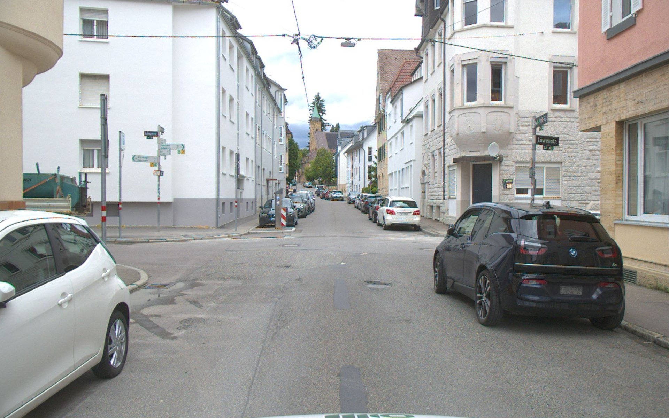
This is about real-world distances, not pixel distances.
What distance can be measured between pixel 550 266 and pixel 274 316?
366 cm

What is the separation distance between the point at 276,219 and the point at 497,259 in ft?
66.6

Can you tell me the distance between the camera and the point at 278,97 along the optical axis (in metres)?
58.7

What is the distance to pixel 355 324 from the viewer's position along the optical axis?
23.2 ft

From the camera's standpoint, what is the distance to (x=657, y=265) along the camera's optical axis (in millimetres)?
10242

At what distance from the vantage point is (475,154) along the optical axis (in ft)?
83.2

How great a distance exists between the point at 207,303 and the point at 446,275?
4.01 metres

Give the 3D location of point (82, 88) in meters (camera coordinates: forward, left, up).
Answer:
(25.02, 11.45, 4.96)

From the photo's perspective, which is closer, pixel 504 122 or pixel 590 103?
pixel 590 103

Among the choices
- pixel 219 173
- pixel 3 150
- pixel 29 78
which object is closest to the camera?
pixel 3 150

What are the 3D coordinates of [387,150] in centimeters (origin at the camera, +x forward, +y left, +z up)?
(6267, -533, 586)

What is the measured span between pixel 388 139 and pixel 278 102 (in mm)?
12064

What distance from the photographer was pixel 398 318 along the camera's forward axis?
764 cm

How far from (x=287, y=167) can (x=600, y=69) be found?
203 ft

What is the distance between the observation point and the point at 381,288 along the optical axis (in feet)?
33.4

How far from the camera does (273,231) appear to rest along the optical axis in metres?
24.8

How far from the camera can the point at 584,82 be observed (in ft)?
43.2

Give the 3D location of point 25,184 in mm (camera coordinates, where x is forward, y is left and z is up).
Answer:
(10006, 5597, 358)

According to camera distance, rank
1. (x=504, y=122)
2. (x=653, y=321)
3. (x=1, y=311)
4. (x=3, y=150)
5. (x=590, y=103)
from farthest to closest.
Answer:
(x=504, y=122)
(x=590, y=103)
(x=3, y=150)
(x=653, y=321)
(x=1, y=311)

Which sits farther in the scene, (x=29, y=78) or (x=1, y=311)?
(x=29, y=78)

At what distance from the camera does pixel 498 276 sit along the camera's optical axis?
23.1 feet

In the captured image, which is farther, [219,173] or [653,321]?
[219,173]

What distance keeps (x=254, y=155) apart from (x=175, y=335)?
109 ft
